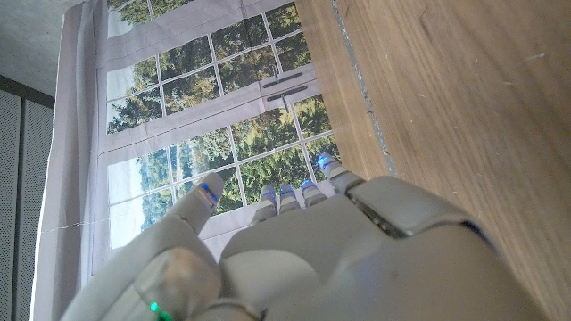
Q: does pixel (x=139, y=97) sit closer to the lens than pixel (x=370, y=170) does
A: no
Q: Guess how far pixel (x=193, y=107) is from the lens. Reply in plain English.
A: Maybe 0.633 m.
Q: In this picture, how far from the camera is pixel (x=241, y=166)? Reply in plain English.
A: Roughly 0.568 m from the viewpoint.
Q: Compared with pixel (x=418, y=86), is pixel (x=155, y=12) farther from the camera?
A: yes
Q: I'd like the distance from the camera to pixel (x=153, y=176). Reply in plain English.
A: Roughly 0.592 m.
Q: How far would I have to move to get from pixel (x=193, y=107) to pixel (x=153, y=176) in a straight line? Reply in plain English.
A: Estimated: 0.226 m.
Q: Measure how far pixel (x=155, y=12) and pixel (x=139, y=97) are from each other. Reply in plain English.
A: Roughly 0.324 m in a straight line.
